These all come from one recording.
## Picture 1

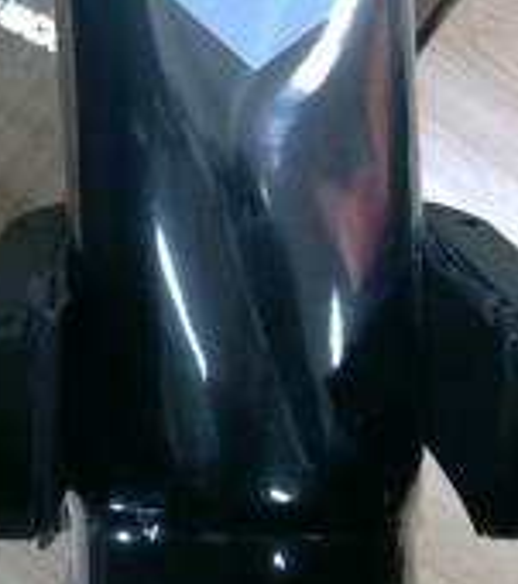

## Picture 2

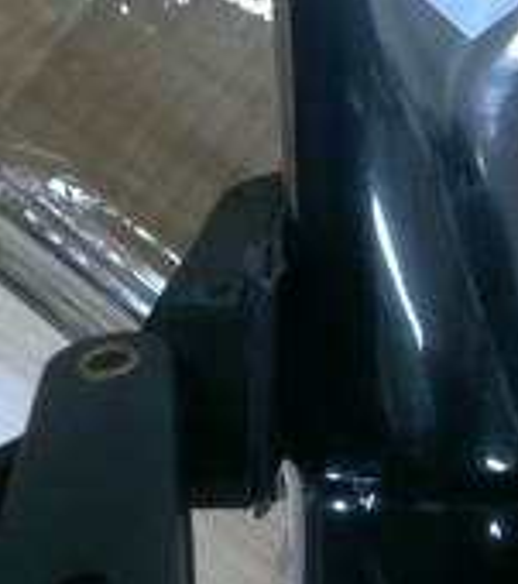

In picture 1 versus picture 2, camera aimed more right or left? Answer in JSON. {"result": "right"}
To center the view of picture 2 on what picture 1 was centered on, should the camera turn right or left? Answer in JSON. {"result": "right"}
